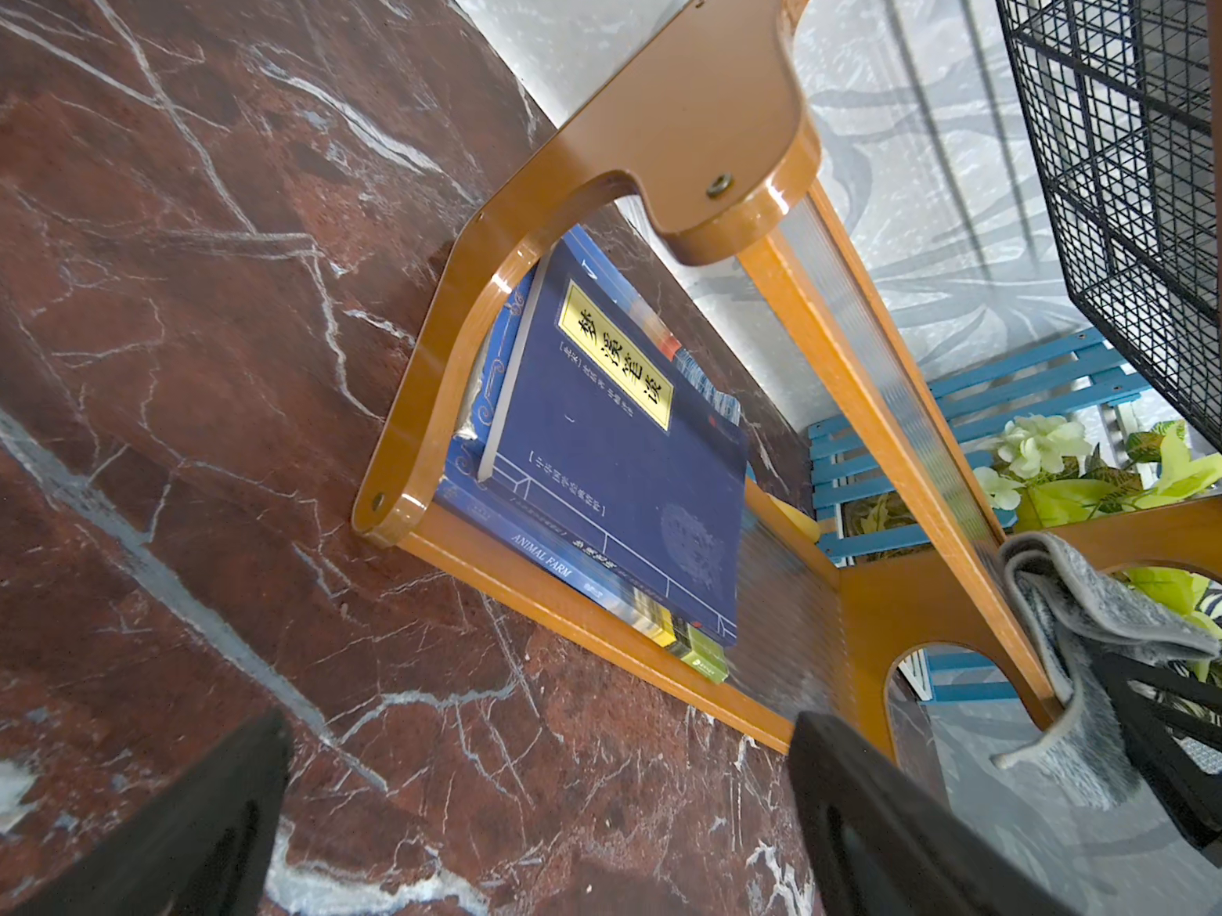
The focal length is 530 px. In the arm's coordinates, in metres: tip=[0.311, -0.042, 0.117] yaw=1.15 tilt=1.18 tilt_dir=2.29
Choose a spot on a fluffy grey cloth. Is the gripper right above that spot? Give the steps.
Fluffy grey cloth: at (1082, 614)
Where the gripper would land: (289, 755)
Gap right in the image ≈ 0.397 m
Gap up in the image ≈ 0.073 m
Image right, in the arm's axes = (cos(yaw), sin(yaw)) = (cos(1.15), sin(1.15)) = (0.408, 0.913)
Image up, in the arm's axes = (-sin(yaw), cos(yaw)) = (-0.913, 0.408)
Move = gap right × image right + gap up × image up = 0.397 × (0.408, 0.913) + 0.073 × (-0.913, 0.408) = (0.095, 0.392) m
Target = tip + move = (0.311, -0.042) + (0.095, 0.392) = (0.406, 0.350) m
Distance to move = √(0.095² + 0.392²) = 0.403 m
Lined up (within 0.02 m)? 0.403 ≥ 0.02, so no
